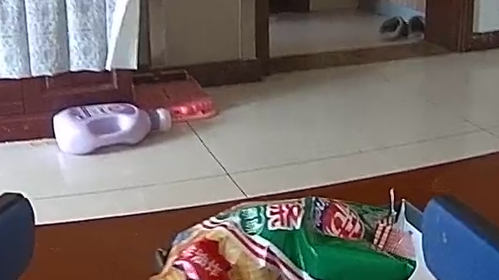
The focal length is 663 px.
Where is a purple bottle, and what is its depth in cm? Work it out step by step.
Location: (109, 127)
Endpoints: (54, 134), (171, 118)
Size in pixels = sqrt((171 - 54)^2 + (134 - 118)^2) = 118 px
True size ≈ 35.1 cm
Depth = focal length * true size / size in pixels = 663 * 35.1 / 118 = 197.2 cm
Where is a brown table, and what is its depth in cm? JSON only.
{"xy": [73, 273], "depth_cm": 43.2}
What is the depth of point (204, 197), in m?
1.561
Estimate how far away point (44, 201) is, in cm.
153.4
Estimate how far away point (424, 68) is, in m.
2.641
